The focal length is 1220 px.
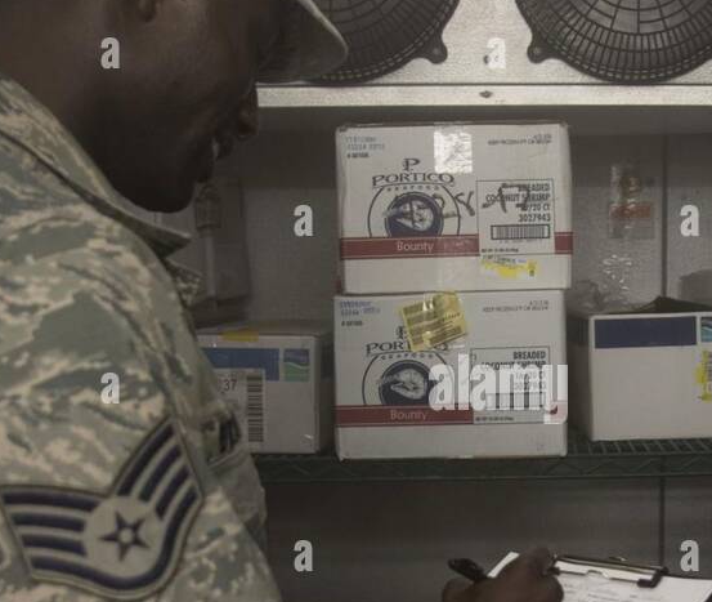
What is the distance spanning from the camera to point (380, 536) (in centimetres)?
247

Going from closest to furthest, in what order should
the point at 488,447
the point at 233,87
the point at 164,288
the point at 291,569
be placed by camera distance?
the point at 164,288, the point at 233,87, the point at 488,447, the point at 291,569

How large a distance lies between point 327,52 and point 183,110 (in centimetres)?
28

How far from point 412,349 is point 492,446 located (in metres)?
0.19

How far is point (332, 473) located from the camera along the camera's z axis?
1934 mm

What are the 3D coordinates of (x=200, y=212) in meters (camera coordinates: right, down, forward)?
(-0.26, -0.15, 2.18)

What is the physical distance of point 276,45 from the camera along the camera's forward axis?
1272 millimetres

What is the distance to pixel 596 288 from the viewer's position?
235cm

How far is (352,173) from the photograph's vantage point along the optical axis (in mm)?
1902

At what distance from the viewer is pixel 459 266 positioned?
6.15 feet

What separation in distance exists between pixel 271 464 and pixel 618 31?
862mm

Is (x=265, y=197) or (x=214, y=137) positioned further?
(x=265, y=197)

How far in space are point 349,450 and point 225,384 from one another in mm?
230

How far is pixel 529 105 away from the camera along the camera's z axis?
196 cm

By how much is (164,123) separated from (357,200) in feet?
2.66

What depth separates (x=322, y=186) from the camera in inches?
97.7

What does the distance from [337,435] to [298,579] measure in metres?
0.67

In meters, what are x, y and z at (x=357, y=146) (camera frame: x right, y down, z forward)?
(0.01, -0.23, 1.91)

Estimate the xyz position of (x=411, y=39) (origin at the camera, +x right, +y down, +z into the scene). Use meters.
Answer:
(0.09, -0.40, 1.94)

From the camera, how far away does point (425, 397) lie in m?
1.88

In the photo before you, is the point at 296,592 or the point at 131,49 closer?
the point at 131,49

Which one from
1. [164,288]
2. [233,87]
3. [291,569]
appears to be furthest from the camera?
[291,569]
